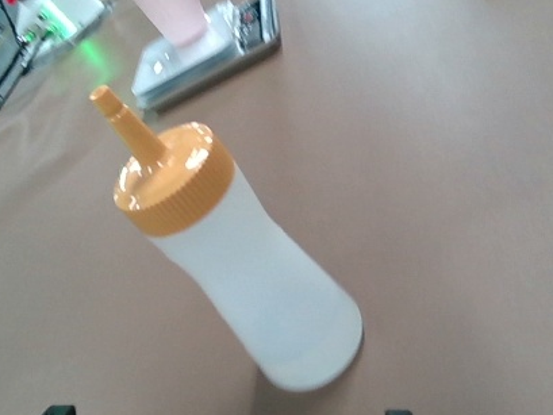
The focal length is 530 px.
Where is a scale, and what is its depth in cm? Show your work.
Position in the image: (244, 34)
Edges: (131, 87), (276, 12)
Span in the image = √((276 - 131)² + (87 - 12)²) = 163 px
Actual span ≈ 20.5 cm
Distance = focal length × actual span / span in the image = 530 × 20.5 / 163 = 66.7 cm
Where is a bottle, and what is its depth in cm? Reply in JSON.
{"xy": [183, 189], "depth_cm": 20.8}
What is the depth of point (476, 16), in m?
0.469
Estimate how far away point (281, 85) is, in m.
0.557
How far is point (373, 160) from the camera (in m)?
0.407
